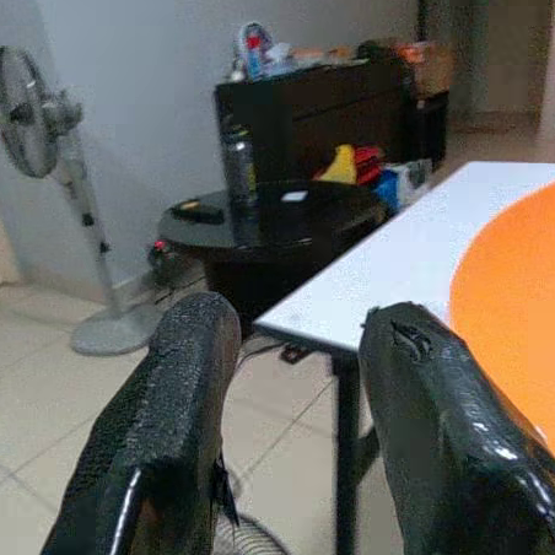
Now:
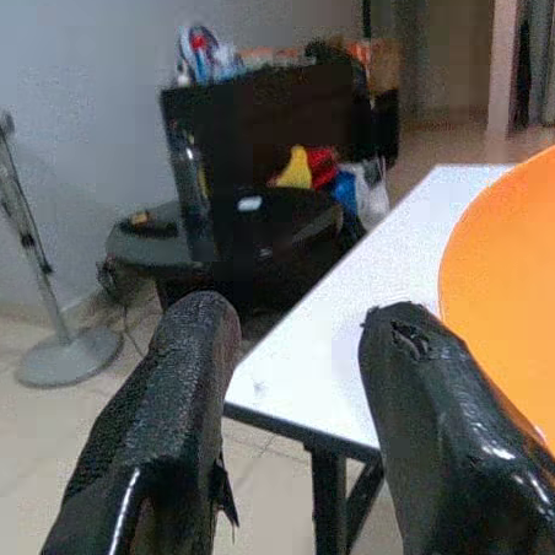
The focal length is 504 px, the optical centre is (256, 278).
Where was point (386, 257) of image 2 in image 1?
[411, 237]
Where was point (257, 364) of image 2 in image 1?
[290, 313]
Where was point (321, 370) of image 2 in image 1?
[343, 320]
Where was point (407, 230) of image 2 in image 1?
[433, 216]
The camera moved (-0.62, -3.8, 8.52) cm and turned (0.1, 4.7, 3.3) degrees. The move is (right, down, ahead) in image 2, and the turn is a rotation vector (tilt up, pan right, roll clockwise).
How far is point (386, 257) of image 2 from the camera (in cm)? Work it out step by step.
In image 1: (411, 237)
Lens distortion: small
Without the rotation = (411, 237) rotated by (-0.1, -4.7, -3.3) degrees = (364, 231)
Disparity in y = 231 − 257 = -26 px
Pixels from centre = 231 − 278 = -47 px
Depth = (focal length × move down − pixels from centre × move ahead) / disparity = (504 × (-3.8) − (-47) × 8.52) / (-26) = (-1915.2 − (-400.44)) / (-26) = -1514.76 / (-26) = 58.3 cm
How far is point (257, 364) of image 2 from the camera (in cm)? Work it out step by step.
In image 1: (290, 313)
Lens distortion: small
Without the rotation = (290, 313) rotated by (-0.1, -4.7, -3.3) degrees = (251, 313)
Disparity in y = 313 − 364 = -51 px
Pixels from centre = 313 − 278 = 35 px
Depth = (focal length × move down − pixels from centre × move ahead) / disparity = (504 × (-3.8) − 35 × 8.52) / (-51) = (-1915.2 − 298.2) / (-51) = -2213.4 / (-51) = 43.4 cm
